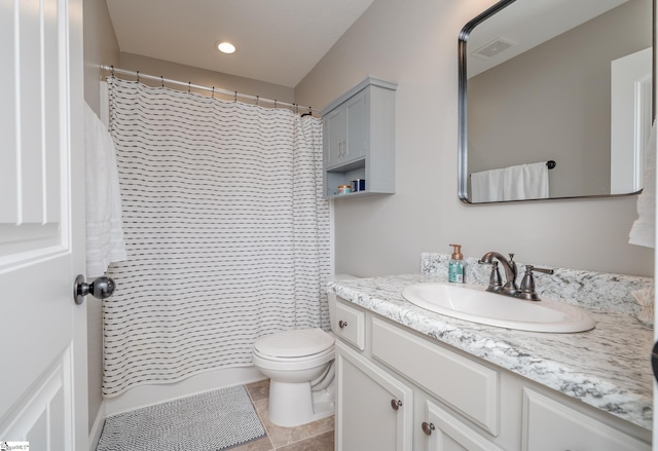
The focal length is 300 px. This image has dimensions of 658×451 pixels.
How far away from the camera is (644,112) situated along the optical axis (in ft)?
2.64

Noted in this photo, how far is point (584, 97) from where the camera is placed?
92 cm

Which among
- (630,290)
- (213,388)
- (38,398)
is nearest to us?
(38,398)

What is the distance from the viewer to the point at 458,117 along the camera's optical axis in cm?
130

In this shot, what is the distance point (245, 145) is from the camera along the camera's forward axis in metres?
2.05

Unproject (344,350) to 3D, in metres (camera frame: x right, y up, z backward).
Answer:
(0.06, -0.49, -1.15)

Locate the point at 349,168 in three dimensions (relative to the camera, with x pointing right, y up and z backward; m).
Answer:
(0.14, 0.39, -2.04)

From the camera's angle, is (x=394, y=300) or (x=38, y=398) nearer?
(x=38, y=398)

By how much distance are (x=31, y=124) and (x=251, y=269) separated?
1687 millimetres

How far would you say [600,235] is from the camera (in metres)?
0.88

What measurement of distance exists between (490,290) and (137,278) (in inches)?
74.0

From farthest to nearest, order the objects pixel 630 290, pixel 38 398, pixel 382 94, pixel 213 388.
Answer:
pixel 213 388
pixel 382 94
pixel 630 290
pixel 38 398

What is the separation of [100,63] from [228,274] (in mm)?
1427

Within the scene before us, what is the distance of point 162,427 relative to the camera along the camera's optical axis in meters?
1.63

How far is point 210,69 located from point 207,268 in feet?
6.17

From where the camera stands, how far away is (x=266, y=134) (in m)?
2.13

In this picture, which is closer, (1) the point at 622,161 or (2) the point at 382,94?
(1) the point at 622,161

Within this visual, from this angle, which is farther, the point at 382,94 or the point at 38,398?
the point at 382,94

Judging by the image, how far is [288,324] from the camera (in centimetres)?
217

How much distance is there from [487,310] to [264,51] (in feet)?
8.04

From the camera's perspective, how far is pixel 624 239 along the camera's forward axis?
2.75ft

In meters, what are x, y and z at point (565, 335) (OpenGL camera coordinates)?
(0.52, -0.24, -0.65)

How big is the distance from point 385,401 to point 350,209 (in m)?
1.36
